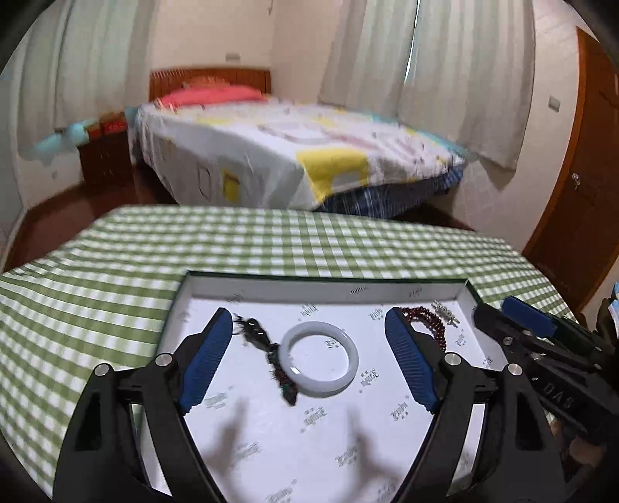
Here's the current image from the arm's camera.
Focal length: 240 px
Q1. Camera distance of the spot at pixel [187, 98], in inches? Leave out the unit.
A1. 54.8

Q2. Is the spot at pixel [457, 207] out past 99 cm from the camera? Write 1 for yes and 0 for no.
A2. 1

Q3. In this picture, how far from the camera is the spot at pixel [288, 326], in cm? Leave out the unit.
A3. 21.7

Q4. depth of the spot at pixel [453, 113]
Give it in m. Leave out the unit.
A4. 1.140

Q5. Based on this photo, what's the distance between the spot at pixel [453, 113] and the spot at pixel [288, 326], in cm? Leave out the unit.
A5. 162.2

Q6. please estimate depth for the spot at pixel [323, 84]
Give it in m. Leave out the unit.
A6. 1.747

